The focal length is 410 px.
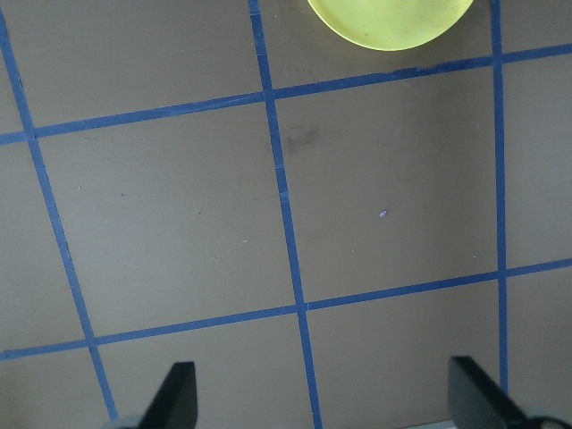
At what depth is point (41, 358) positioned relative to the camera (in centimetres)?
47.8

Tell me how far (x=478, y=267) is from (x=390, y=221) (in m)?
0.122

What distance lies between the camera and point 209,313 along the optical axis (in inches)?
18.71

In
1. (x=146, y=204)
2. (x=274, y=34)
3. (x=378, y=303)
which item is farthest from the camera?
(x=378, y=303)

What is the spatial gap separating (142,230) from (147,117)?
0.393 feet

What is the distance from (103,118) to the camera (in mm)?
416

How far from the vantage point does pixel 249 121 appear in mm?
425

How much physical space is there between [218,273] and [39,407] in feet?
0.914

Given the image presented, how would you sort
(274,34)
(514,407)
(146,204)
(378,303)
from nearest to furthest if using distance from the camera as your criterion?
(514,407)
(274,34)
(146,204)
(378,303)

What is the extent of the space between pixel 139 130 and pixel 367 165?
0.240 metres

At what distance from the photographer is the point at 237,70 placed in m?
0.412

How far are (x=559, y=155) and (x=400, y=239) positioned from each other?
19.5 centimetres

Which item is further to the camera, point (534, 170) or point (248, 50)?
point (534, 170)

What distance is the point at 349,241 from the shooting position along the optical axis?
18.24 inches

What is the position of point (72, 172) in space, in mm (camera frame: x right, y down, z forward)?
(-225, -43, 428)

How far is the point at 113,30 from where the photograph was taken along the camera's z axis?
397 millimetres

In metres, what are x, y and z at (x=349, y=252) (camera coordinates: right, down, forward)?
(0.068, 0.044, 0.467)

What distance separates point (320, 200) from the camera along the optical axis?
0.450 meters

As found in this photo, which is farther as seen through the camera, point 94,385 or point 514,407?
point 94,385

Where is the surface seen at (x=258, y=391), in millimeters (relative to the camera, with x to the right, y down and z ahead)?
(-38, 216, 505)

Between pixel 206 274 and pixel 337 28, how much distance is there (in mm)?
291

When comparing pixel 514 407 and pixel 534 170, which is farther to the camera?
pixel 534 170

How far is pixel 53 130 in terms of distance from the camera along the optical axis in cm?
41.6
